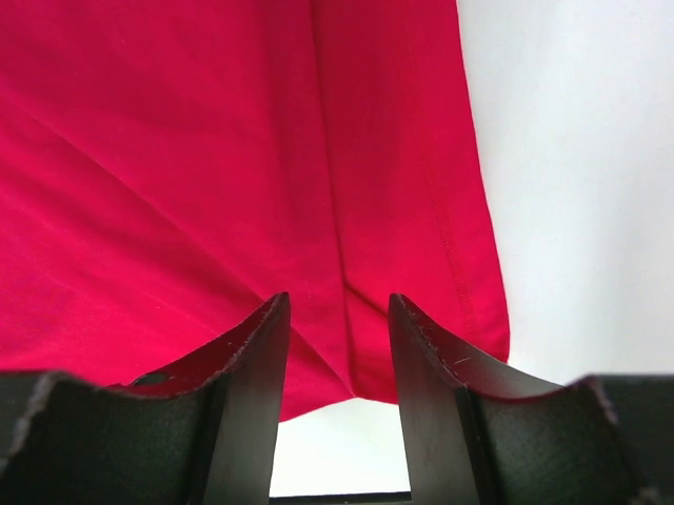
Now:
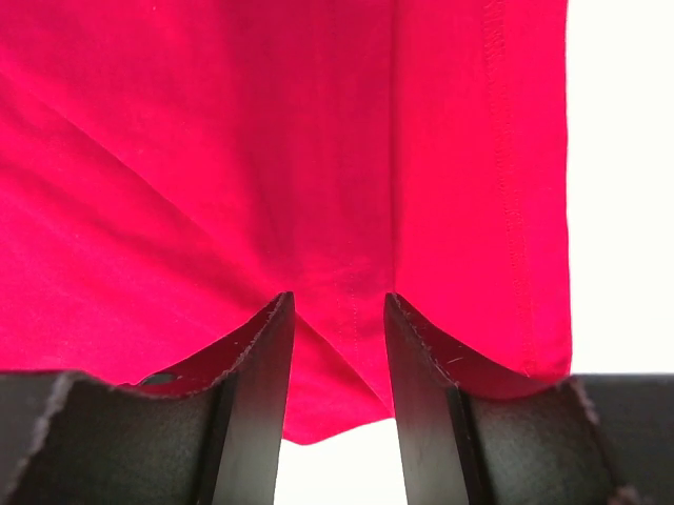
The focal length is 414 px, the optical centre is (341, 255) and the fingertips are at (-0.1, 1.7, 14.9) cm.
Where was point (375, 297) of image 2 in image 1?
[326, 281]
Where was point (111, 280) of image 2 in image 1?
[100, 272]
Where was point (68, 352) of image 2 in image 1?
[65, 338]
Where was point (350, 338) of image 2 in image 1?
[307, 320]
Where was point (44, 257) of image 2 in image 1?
[41, 251]
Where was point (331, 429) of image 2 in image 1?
[299, 408]
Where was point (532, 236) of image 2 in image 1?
[459, 225]
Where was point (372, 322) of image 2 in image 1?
[324, 304]
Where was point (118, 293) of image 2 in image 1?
[107, 283]
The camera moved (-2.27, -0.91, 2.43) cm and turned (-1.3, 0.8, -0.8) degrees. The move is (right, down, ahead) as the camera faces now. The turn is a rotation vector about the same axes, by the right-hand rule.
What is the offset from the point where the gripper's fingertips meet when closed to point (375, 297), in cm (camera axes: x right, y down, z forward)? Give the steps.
Same point in image 1: (326, 281)
Lens distortion: small
With the camera's turn undone = (326, 281) rotated by (1.3, -0.8, 0.8) degrees = (320, 271)
Disparity in x = 320 − 375 = -55 px
Pixels from centre = 320 − 341 = -21 px
Depth = (focal length × move right − pixels from centre × move ahead) / disparity = (414 × (-2.27) − (-21) × 2.43) / (-55) = (-939.78 − (-51.03)) / (-55) = -888.75 / (-55) = 16.2 cm
Right of the camera = (x − centre x) × depth / focal length = (375 − 341) × 16.2 / 414 = 1.3 cm
Down from the camera = (y − centre y) × depth / focal length = (297 − 255) × 16.2 / 414 = 1.6 cm
From the fingertips = (right, down, depth) − fingertips = (1.3, 1.6, 16.2) − (-0.1, 1.7, 14.9) = (1.4, -0.1, 1.3) cm
Between the fingers? maybe
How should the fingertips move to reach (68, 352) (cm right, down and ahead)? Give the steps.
Same point in image 1: (65, 338)
Lens distortion: small
With the camera's turn undone = (65, 338) rotated by (1.3, -0.8, 0.8) degrees = (57, 325)
Disparity in y = 325 − 352 = -27 px
Pixels from centre = 325 − 255 = 70 px
Depth = (focal length × move down − pixels from centre × move ahead) / disparity = (414 × (-0.91) − 70 × 2.43) / (-27) = (-376.74 − 170.1) / (-27) = -546.84 / (-27) = 20.3 cm
Right of the camera ≈ -13.6 cm
Down from the camera ≈ 4.9 cm
From the fingertips = (right, down, depth) − fingertips = (-13.6, 4.9, 20.3) − (-0.1, 1.7, 14.9) = (-13.5, 3.2, 5.4) cm
Between the fingers? no
